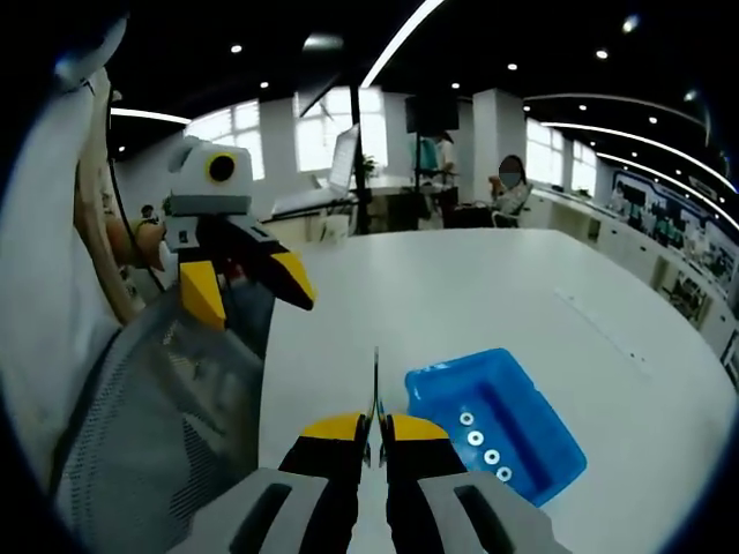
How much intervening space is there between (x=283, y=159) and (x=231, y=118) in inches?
53.79

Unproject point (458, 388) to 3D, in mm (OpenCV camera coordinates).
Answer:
(96, 104, 246)

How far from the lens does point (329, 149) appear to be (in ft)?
11.648

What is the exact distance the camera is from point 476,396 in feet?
0.797

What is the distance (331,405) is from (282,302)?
9.60 inches

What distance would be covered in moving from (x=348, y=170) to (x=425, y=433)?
0.780m

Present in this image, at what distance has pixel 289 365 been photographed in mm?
300

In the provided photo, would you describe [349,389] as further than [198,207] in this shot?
Yes

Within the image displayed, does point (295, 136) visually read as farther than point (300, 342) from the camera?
Yes

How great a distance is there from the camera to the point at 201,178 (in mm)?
144

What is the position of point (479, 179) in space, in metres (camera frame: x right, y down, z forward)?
(1.871, -2.031, 3.620)

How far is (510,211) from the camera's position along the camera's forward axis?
1.742m

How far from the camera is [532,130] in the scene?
333.2 centimetres

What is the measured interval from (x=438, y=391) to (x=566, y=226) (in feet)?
11.238

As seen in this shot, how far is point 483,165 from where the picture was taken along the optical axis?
342.4cm

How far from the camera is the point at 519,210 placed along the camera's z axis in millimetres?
1730

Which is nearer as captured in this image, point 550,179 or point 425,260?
point 425,260
